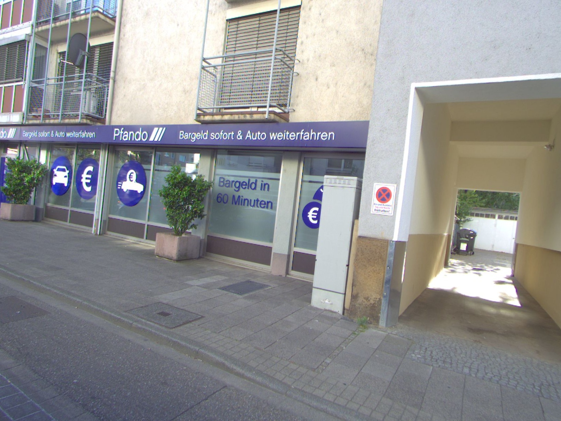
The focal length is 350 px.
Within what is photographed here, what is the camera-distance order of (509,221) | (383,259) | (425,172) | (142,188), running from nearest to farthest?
(383,259), (425,172), (142,188), (509,221)

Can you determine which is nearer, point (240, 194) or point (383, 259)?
point (383, 259)

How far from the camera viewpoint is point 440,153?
7474 mm

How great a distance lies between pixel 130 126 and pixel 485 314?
8612 millimetres

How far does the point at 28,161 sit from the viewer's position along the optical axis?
12.0m

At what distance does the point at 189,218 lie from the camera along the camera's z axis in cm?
743

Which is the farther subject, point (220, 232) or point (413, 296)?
point (220, 232)

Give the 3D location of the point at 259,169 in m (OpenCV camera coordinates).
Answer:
(-0.60, -1.15, 10.25)

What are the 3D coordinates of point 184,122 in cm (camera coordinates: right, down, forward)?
(-230, -203, 849)

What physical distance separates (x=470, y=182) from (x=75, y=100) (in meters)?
13.6

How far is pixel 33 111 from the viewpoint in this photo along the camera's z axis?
1097 centimetres

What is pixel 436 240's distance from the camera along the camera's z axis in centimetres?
858

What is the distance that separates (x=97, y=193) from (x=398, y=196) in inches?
336

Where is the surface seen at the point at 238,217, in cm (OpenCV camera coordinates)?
(-103, 17, 857)

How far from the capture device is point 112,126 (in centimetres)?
903

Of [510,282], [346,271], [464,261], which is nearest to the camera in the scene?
[346,271]

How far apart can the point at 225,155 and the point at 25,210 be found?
7212 mm

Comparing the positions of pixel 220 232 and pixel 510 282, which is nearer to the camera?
pixel 220 232

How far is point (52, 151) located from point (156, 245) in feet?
22.2

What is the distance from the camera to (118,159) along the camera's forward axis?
1004 centimetres

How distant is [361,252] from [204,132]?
445 cm

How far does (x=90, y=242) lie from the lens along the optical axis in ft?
28.1

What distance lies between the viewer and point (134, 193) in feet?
30.8
